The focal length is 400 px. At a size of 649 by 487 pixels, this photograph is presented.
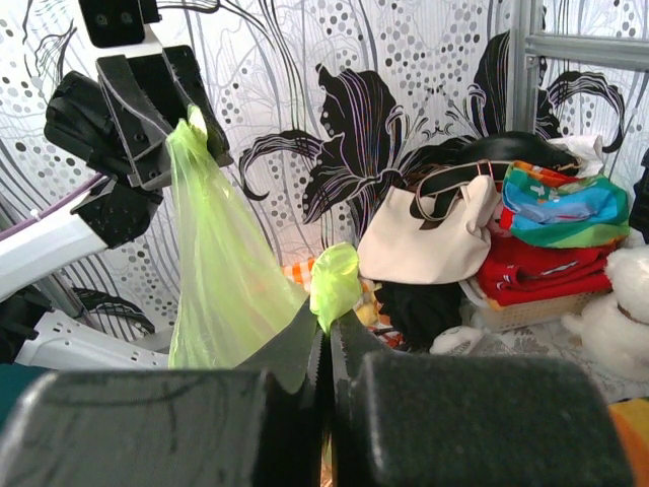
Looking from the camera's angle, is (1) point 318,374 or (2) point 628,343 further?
(2) point 628,343

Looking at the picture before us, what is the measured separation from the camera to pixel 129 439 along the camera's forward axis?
3.1 centimetres

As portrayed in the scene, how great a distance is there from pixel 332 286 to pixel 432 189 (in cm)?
68.2

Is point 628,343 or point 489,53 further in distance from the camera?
point 489,53

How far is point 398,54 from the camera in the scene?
742 mm

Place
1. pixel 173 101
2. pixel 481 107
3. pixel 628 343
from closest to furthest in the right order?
1. pixel 173 101
2. pixel 628 343
3. pixel 481 107

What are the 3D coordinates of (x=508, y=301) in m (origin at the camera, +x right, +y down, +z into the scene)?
(0.290, 0.084, 0.624)

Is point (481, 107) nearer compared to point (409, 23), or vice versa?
point (409, 23)

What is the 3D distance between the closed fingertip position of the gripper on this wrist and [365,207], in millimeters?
769

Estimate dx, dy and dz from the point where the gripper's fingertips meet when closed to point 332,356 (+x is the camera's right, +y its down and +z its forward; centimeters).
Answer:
(0.1, 0.5, -6.4)

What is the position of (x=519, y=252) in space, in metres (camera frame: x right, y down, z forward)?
(0.331, 0.005, 0.670)

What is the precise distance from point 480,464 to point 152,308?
0.98m

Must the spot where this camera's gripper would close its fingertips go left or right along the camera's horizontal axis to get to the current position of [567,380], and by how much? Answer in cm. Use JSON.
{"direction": "right", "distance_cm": 2.1}

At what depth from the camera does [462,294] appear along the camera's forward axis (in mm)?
748

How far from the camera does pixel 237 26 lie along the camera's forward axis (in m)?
0.66

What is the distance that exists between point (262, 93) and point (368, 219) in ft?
1.20

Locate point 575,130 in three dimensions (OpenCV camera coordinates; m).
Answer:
(0.468, -0.223, 0.731)

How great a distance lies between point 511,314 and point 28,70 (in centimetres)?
87.7

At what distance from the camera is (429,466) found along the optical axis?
30 mm

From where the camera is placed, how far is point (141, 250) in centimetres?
83.0

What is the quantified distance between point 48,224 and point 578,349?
76.1cm

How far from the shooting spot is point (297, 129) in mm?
776

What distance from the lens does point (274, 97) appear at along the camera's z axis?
0.73m

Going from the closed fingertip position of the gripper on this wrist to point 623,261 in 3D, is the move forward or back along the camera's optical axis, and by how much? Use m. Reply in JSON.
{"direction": "forward", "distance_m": 0.392}

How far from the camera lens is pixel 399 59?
748 millimetres

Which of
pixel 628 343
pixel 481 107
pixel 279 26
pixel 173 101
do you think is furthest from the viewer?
pixel 481 107

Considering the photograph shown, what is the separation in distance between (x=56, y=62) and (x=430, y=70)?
2.159ft
